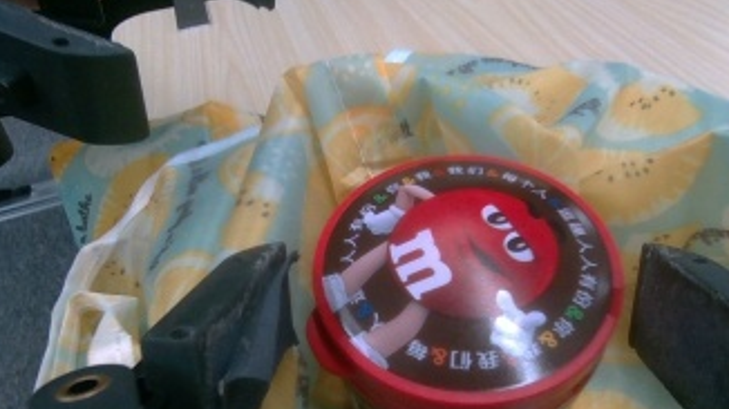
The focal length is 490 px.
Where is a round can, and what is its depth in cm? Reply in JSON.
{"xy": [468, 271], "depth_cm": 9.7}
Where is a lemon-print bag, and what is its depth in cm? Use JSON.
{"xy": [725, 179], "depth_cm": 11.8}
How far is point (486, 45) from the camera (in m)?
0.293
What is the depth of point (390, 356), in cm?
8.9
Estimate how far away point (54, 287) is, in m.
0.973
